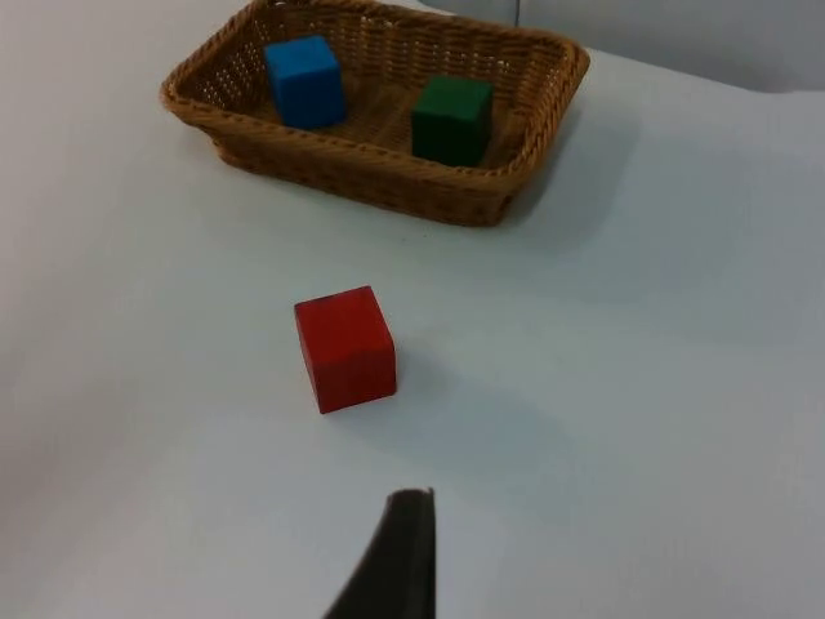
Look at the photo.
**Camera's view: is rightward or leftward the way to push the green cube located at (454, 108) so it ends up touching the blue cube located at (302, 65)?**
leftward

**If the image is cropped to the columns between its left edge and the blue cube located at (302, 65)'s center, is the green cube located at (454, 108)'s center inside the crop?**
no

